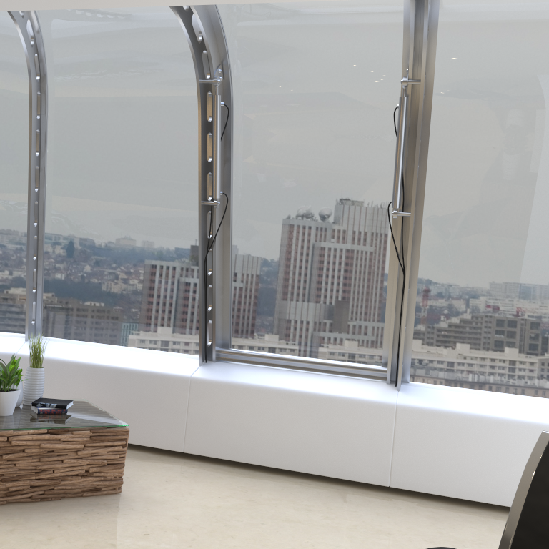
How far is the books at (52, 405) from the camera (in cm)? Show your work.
Endpoints: (31, 403), (70, 407)
Actual span ≈ 25.4 cm
Span in the image = √((70 − 31)² + (407 − 403)²) = 39 px
Focal length ≈ 630 px
Distance = focal length × actual span / span in the image = 630 × 25.4 / 39 = 410.3 cm
